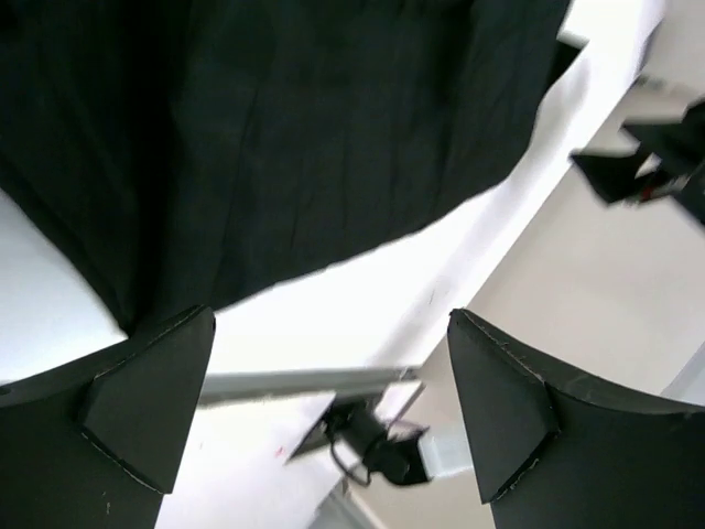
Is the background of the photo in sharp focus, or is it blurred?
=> It is blurred
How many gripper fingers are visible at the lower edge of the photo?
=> Two
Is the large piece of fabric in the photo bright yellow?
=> No
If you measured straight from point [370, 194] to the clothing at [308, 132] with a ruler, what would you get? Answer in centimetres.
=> about 7.5 centimeters
